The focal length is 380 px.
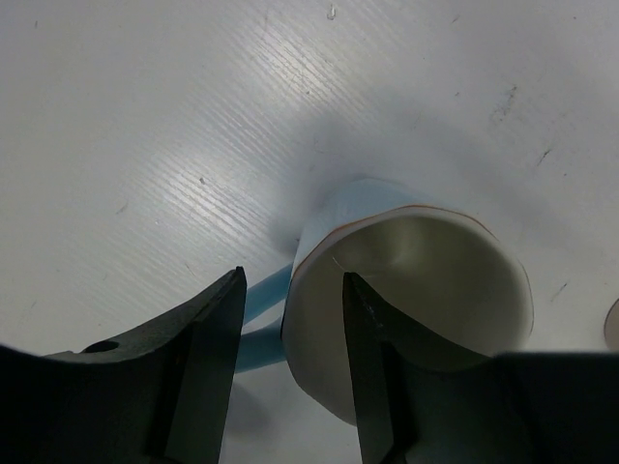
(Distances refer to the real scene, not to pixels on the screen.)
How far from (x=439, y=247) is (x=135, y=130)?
0.180 meters

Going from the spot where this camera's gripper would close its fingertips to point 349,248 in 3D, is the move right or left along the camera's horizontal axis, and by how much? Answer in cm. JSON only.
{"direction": "right", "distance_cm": 3.0}

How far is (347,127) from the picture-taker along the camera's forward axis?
0.214 m

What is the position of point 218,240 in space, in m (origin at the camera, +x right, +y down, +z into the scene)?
(-0.056, 0.004, 0.235)

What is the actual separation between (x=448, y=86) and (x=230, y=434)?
274 millimetres

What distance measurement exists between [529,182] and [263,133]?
0.158m

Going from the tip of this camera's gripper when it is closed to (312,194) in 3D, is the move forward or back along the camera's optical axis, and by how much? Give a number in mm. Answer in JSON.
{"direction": "forward", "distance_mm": 76}

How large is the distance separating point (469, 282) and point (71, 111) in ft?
0.758

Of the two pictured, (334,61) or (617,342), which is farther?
(617,342)

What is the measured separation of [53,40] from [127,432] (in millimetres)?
228

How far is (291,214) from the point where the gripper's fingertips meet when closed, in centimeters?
8.5

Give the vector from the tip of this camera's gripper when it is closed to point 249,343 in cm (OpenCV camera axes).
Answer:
(-2.0, 3.1, 1.8)

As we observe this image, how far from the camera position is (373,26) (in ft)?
0.656

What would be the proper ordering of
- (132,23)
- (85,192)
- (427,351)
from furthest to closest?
(85,192) → (132,23) → (427,351)

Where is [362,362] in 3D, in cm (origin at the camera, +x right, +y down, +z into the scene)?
(1.4, 3.4, 10.1)

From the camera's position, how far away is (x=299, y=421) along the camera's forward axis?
27.2cm

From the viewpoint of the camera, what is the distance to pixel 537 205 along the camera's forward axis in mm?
224

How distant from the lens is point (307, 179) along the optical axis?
0.223 m

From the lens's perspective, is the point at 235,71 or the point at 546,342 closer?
the point at 235,71

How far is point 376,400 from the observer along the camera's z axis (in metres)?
0.079

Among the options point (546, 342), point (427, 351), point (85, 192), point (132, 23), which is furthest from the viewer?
point (546, 342)

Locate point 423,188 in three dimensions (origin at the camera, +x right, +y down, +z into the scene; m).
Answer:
(0.068, -0.027, 0.223)

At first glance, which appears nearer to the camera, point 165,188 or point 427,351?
point 427,351

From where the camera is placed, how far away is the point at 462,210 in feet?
0.742

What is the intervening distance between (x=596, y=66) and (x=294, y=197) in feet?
0.589

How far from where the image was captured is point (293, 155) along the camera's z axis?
219mm

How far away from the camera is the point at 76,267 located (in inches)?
9.52
